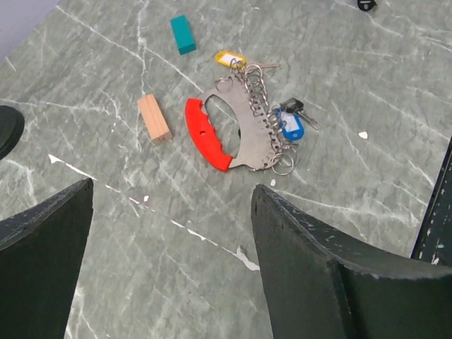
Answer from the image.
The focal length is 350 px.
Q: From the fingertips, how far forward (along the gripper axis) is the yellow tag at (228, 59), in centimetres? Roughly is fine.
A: ~31 centimetres
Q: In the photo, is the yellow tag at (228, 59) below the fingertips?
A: no
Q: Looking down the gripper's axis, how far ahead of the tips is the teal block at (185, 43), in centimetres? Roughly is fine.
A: ~36 centimetres
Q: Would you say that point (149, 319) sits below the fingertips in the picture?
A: yes
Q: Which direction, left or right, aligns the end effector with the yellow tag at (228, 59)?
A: right
